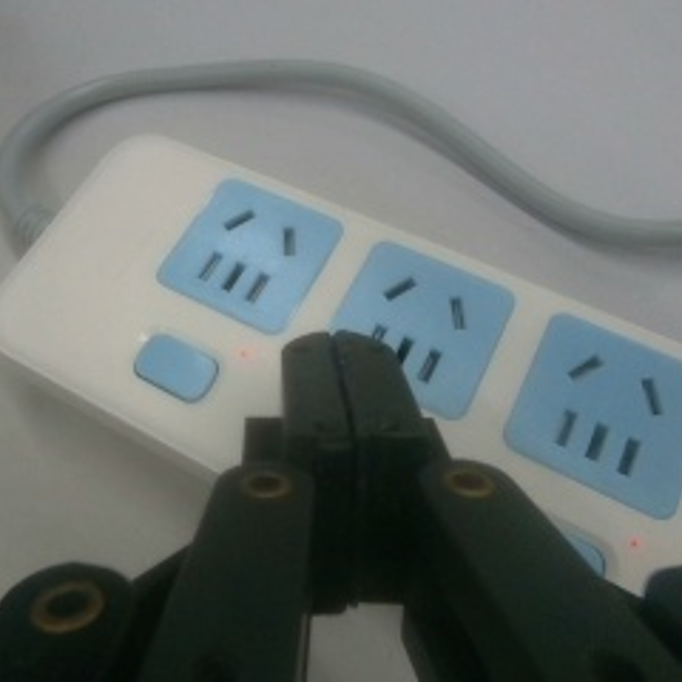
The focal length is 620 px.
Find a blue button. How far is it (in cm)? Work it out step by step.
Location: (177, 370)
Edges: (142, 350), (211, 384)
Apparent size = sqrt((211 - 142)^2 + (384 - 350)^2) = 77 px
Physical size ≈ 1.7 cm
Distance = focal length * physical size / apparent size = 620 * 1.7 / 77 = 13.7 cm
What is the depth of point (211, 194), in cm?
15.3
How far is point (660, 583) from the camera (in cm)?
5.7
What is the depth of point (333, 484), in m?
0.078
